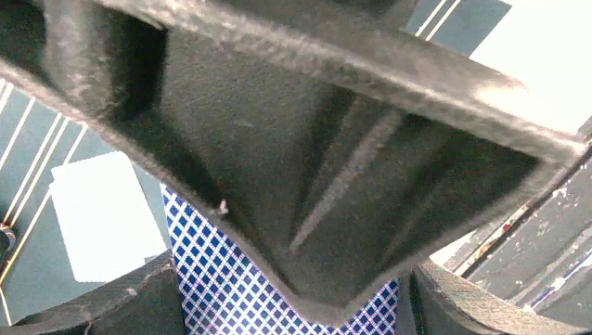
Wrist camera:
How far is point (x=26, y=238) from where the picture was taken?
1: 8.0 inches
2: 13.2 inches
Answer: 2
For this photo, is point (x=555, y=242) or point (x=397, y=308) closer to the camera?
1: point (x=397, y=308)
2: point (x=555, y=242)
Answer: 1
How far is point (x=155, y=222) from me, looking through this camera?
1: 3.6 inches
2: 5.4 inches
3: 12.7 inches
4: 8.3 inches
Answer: 3
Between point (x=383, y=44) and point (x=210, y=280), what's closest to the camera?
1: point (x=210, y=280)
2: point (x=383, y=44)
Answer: 2
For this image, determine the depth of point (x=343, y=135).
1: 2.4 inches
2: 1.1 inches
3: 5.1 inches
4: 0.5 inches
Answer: 1
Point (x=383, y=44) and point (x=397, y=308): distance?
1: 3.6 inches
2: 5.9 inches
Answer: 1
